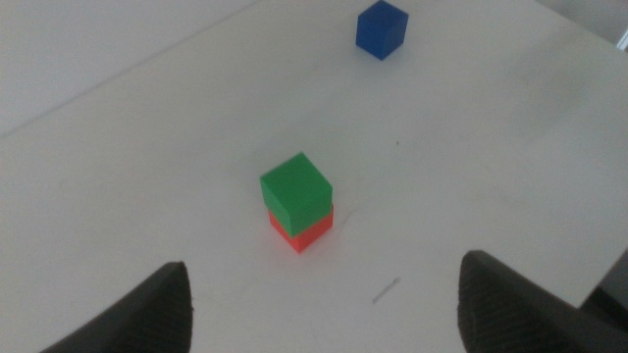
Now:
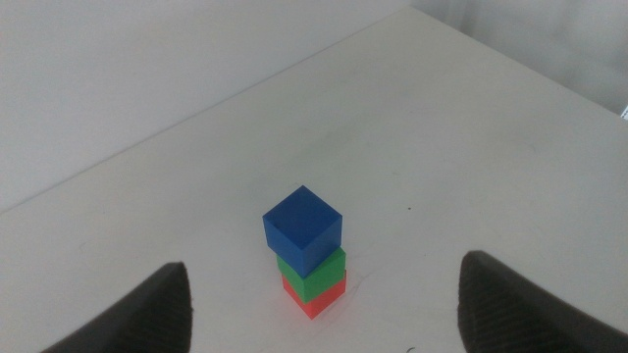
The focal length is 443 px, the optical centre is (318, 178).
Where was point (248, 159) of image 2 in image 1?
[231, 94]
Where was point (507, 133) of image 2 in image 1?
[500, 65]
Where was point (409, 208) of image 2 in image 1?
[398, 142]
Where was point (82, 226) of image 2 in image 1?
[60, 165]
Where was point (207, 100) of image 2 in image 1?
[185, 31]
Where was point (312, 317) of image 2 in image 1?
[299, 251]
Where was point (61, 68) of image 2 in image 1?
out of view
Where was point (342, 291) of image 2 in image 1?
[330, 226]
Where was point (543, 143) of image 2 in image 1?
[536, 75]
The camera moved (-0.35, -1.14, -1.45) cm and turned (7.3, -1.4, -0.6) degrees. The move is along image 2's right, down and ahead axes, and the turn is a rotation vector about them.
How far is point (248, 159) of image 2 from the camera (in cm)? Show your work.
In image 1: (231, 94)
Lens distortion: small
With the camera's turn undone = (231, 94) rotated by (-7.3, 1.4, 0.6) degrees = (244, 151)
Disparity in y = 151 − 159 = -8 px, too small to triangulate
Depth ≈ 64.8 cm
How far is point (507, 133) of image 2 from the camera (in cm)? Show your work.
In image 1: (500, 65)
Lens distortion: small
With the camera's turn undone = (500, 65) rotated by (-7.3, 1.4, 0.6) degrees = (509, 125)
Disparity in y = 125 − 133 = -8 px, too small to triangulate
Depth ≈ 64.7 cm
